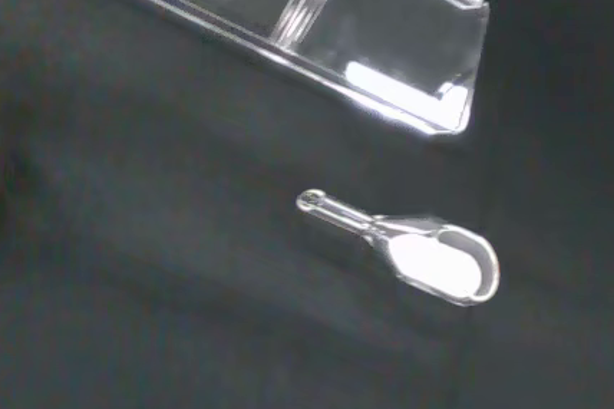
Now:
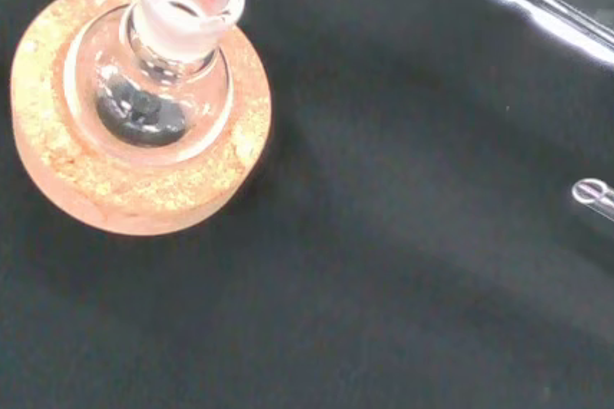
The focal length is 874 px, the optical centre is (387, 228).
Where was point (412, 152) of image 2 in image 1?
[147, 180]
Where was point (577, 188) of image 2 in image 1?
[301, 199]
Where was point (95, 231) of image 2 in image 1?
out of view
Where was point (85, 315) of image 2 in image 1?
out of view
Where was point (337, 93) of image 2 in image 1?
[73, 135]
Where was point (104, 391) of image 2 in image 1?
out of view
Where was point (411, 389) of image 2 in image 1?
[150, 381]
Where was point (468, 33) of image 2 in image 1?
[198, 76]
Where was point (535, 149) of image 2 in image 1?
[266, 170]
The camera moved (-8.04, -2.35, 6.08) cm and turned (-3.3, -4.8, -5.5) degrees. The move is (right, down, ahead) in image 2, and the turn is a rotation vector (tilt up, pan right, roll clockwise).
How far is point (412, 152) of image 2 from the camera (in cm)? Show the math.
Same point in image 1: (147, 180)
Lens distortion: small
Corrected for the turn = (147, 180) rotated by (3.3, 4.8, 5.5) degrees = (231, 112)
Parallax in x = 231 - 412 = -181 px
Pixels from centre = 231 - 387 = -156 px
Depth = (focal length * move right - pixels from centre * move ahead) / parallax = (874 * (-8.04) - (-156) * 6.08) / (-181) = (-7026.96 - (-948.48)) / (-181) = -6078.48 / (-181) = 33.6 cm
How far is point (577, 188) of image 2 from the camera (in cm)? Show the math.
Same point in image 1: (301, 199)
Lens distortion: small
Corrected for the turn = (301, 199) rotated by (3.3, 4.8, 5.5) degrees = (380, 144)
Parallax in x = 380 - 577 = -197 px
Pixels from centre = 380 - 387 = -7 px
Depth = (focal length * move right - pixels from centre * move ahead) / parallax = (874 * (-8.04) - (-7) * 6.08) / (-197) = (-7026.96 - (-42.56)) / (-197) = -6984.4 / (-197) = 35.5 cm
